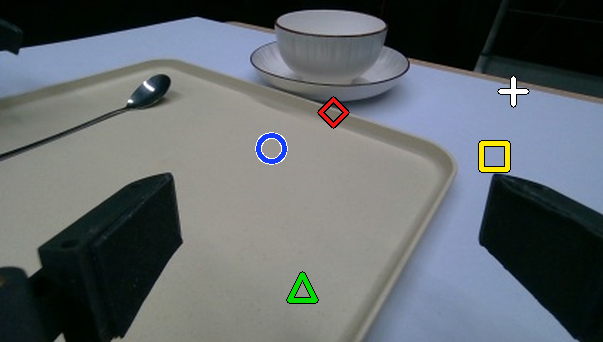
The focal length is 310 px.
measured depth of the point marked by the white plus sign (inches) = 14.3
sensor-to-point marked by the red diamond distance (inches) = 10.9
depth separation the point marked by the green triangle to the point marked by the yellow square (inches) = 4.0
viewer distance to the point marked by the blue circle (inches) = 9.9
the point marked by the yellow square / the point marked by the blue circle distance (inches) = 7.3
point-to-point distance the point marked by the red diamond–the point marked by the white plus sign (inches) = 9.6
